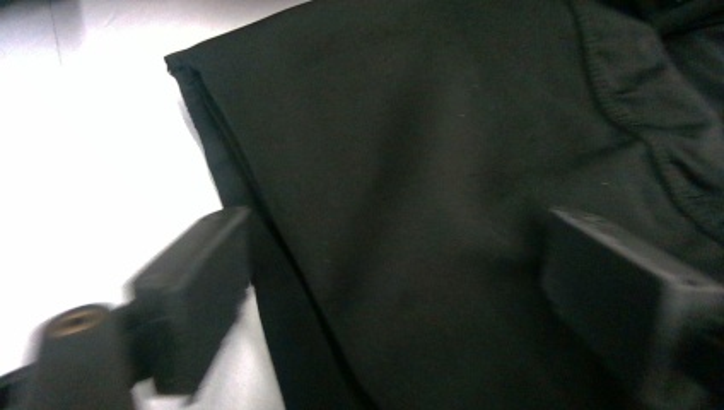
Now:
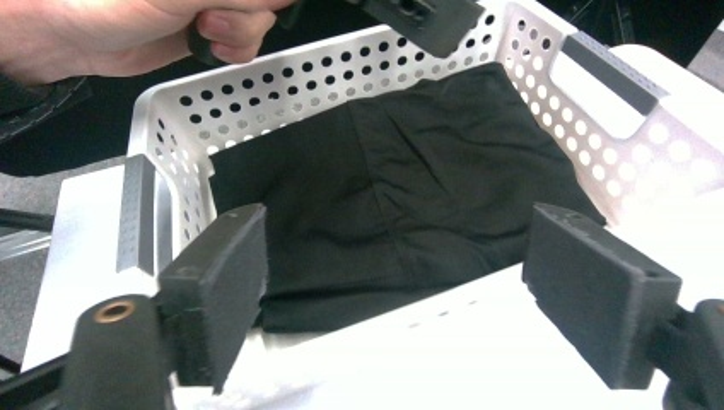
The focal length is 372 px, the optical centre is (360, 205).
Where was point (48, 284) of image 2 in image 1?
out of view
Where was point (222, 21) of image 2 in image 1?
out of view
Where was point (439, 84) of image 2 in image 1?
out of view
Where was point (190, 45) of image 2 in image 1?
out of view
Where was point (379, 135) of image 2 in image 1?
out of view
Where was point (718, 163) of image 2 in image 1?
out of view
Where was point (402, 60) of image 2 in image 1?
out of view
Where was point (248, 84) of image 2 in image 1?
out of view
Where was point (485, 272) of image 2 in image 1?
out of view
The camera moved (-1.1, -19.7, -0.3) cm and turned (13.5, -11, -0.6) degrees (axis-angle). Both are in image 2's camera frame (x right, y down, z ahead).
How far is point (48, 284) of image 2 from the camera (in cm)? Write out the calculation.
In image 1: out of view, so can't triangulate
Depth ≈ 26.2 cm
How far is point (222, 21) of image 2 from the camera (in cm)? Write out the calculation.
In image 1: out of view, so can't triangulate
Depth ≈ 16.8 cm
